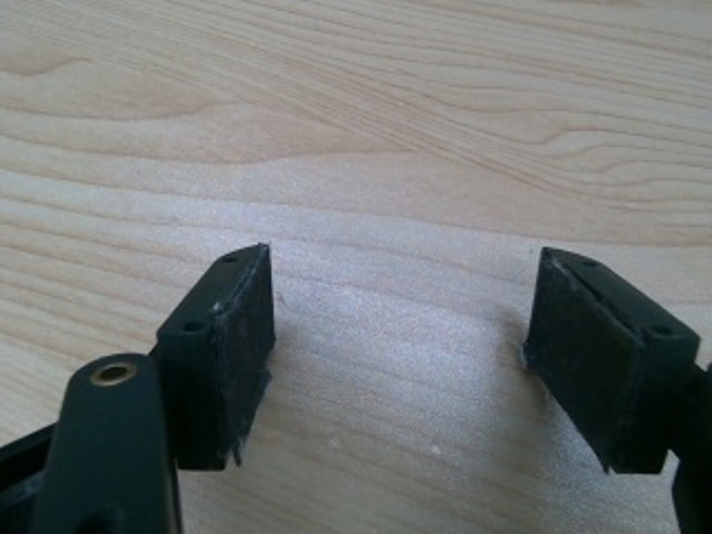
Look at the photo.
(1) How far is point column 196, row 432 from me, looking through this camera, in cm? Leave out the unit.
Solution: 7.1
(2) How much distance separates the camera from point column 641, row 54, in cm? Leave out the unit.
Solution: 15.5
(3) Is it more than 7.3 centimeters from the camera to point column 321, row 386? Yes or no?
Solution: yes
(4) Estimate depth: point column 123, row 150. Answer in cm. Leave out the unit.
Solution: 13.6
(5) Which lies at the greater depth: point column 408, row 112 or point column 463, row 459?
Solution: point column 408, row 112
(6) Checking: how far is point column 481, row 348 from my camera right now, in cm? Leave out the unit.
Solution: 10.7
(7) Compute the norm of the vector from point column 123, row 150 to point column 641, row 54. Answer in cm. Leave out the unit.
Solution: 16.4
